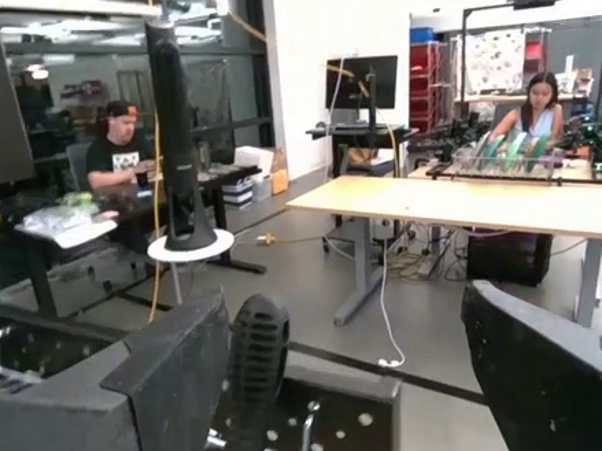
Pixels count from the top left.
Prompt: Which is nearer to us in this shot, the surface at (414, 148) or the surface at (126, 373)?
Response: the surface at (126, 373)

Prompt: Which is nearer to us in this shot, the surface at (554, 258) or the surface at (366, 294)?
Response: the surface at (366, 294)

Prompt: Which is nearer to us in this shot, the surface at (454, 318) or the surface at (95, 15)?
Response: the surface at (454, 318)

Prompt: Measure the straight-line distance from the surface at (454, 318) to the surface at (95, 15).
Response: 11.5 feet

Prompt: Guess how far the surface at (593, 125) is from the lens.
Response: 8.7 feet

